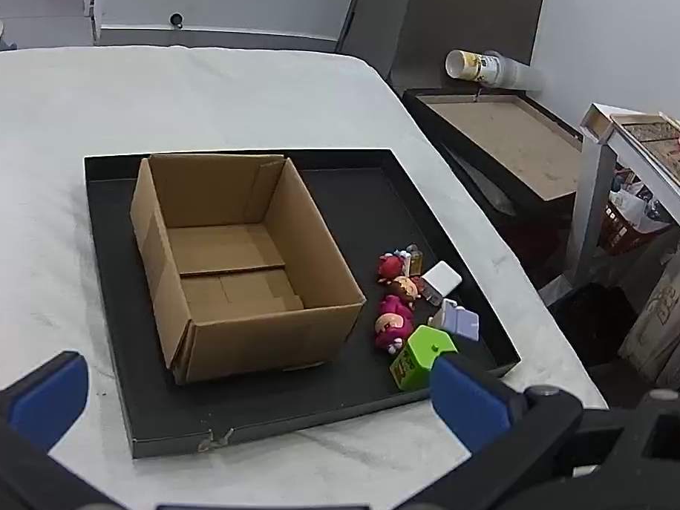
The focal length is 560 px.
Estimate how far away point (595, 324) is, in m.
0.915
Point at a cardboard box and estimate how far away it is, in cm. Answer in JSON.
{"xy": [253, 285], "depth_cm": 55.4}
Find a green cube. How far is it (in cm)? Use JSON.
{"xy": [414, 361], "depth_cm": 49.2}
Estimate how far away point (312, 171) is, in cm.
72.6
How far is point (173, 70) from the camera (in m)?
0.855
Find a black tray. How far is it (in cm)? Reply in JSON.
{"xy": [364, 194], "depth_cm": 71.9}
